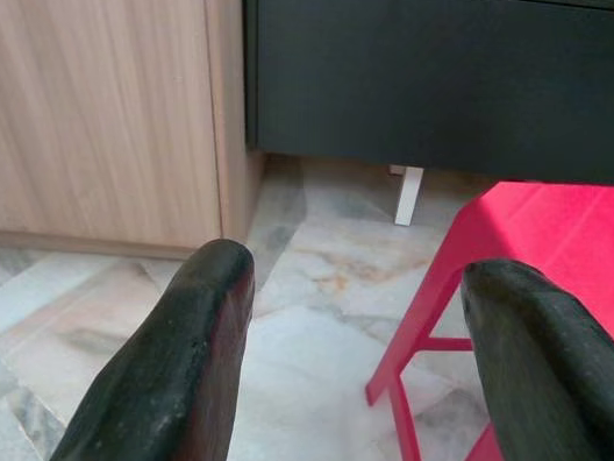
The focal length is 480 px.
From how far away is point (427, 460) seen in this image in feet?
2.307

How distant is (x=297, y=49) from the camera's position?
81.9 centimetres

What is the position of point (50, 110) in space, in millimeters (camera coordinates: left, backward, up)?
(391, -741, 184)

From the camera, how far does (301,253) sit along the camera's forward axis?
41.21 inches

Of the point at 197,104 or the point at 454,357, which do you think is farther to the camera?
the point at 454,357

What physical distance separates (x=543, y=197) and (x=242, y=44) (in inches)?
22.15

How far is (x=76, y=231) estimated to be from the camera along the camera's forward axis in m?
0.893

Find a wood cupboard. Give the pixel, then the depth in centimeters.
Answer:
[79, 94], 72.0 centimeters

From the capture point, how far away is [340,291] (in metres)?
0.962

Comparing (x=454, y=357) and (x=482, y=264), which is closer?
(x=482, y=264)

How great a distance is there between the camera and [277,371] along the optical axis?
2.648ft

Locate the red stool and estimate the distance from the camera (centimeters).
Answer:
(578,245), 41.9 centimeters

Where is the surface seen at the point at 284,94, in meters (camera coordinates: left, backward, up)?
(0.041, -0.871, 0.247)

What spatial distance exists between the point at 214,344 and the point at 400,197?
3.498 ft

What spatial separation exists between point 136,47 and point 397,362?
1.880ft

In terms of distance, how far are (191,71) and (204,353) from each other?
0.680 metres

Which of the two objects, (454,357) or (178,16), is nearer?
(178,16)

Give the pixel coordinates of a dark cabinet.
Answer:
[462,83]

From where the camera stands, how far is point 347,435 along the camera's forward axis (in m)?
0.725

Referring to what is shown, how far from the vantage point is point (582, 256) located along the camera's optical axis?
0.405m
